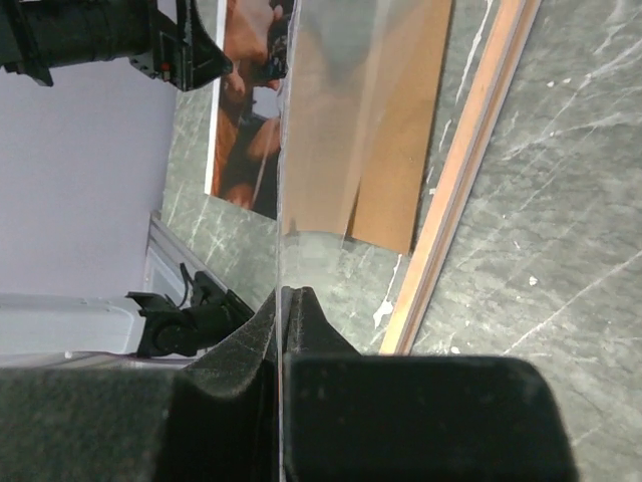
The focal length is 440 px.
Q: What's the distance to the point at (196, 181) from the camera position in cm? Return JSON.
A: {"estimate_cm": 69.6}
Q: Where along the depth axis is the point at (13, 161), counting from the camera in cm? Return JSON.
A: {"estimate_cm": 61.8}
Q: What distance separates the point at (477, 302) from the camera in cm? Return JSON.
A: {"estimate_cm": 37.0}
Q: Straight-line distance, the point at (453, 115) to the point at (477, 302) in cm? Return JSON.
A: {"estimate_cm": 16.0}
Q: Give an estimate of the distance between the point at (196, 181) and the point at (396, 263). Use cm. Return JSON.
A: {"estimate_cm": 40.3}
